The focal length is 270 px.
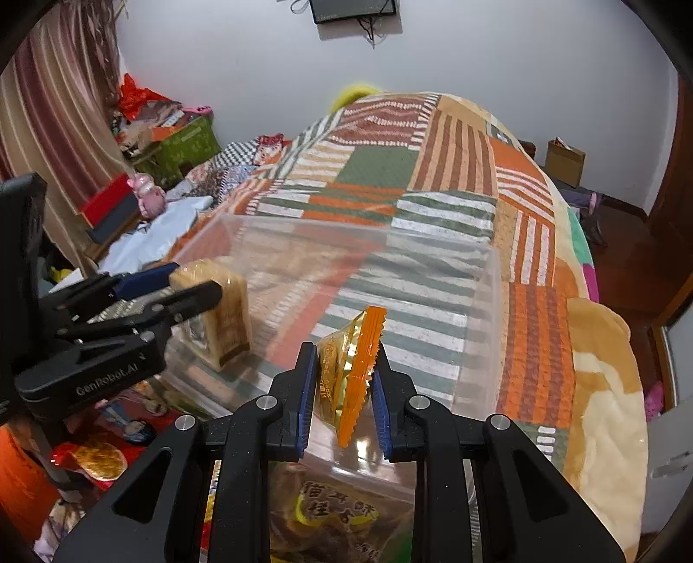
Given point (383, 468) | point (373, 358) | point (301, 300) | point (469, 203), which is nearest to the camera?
point (373, 358)

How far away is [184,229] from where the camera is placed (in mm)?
666

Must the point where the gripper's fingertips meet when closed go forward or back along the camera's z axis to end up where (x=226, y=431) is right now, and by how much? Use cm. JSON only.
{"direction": "back", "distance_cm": 6.1}

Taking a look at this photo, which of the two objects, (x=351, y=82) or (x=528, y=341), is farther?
(x=351, y=82)

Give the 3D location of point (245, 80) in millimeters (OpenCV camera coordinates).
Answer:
(-549, -1219, 1160)

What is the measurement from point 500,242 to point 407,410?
0.275 m

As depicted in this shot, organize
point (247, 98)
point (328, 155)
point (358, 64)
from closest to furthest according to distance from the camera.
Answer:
point (328, 155) < point (358, 64) < point (247, 98)

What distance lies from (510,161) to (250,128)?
5.215 feet

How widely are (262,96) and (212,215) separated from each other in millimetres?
1329

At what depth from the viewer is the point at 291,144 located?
0.517 metres

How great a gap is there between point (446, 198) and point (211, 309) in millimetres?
289

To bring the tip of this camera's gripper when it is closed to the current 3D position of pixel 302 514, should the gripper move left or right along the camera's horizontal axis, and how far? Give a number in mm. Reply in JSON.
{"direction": "left", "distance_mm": 19}

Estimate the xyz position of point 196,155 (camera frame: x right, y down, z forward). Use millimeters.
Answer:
(-869, -809, 1328)

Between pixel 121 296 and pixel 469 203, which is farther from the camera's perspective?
pixel 469 203

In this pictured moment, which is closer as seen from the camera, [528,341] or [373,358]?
[373,358]

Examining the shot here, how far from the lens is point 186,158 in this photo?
4.113 feet

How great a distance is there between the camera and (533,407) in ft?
0.458

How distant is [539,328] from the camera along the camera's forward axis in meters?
0.182

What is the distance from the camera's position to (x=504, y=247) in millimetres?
268

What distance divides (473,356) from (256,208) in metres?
0.340

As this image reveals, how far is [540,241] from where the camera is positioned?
0.266m

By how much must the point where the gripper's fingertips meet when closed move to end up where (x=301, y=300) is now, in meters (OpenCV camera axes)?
(-0.036, -0.024, 0.124)

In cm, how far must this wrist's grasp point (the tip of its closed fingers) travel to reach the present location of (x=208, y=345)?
10.7

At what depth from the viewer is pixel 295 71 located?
1.091 m

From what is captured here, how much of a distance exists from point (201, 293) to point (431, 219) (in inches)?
10.09

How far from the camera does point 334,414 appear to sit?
0.299 ft

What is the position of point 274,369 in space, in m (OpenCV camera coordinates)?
(-0.051, 0.066, 0.205)
